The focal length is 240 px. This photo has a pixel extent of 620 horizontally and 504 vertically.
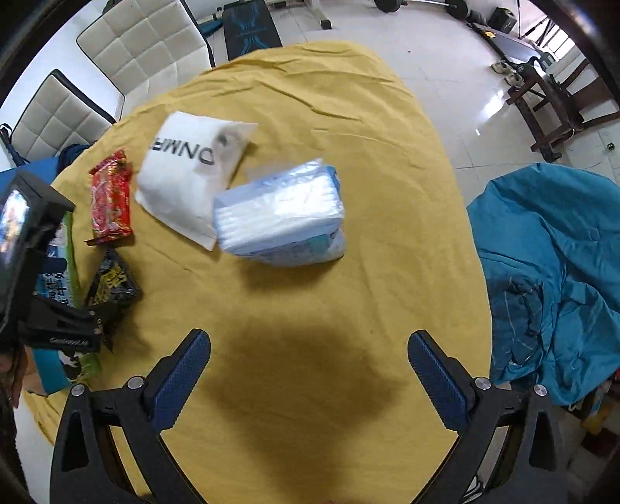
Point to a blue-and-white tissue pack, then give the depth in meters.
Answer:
[282, 217], 0.110 meters

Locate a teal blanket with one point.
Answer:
(550, 271)

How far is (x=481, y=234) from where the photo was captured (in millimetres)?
445

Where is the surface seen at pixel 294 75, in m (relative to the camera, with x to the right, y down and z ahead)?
(-0.014, -0.200, 0.198)

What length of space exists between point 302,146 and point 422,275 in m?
0.153

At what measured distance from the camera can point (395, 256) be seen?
18.7 centimetres

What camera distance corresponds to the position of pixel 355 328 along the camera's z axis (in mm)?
188

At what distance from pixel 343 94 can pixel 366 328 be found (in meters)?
0.223

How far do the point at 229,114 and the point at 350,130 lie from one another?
0.122m

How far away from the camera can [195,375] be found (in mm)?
87

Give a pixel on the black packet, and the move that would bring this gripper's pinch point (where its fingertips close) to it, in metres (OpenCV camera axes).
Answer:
(112,278), offset (-0.216, -0.019, 0.067)

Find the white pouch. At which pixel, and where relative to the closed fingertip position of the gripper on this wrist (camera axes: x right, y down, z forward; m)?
(186, 174), offset (-0.096, -0.105, 0.031)

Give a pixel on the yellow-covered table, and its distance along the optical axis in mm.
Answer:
(348, 115), 191 mm

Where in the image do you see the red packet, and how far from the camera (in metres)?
(111, 197), 0.188 metres

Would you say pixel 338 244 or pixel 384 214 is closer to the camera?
pixel 338 244

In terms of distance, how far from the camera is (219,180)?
17.1 cm

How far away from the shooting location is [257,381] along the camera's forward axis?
19.5 cm

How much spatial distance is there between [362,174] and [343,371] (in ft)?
0.555

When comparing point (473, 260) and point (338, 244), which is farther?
point (473, 260)

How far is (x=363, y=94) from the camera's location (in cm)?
19.2

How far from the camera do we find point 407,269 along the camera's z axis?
186 mm

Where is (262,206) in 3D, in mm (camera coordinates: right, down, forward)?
(-22, -27, 111)
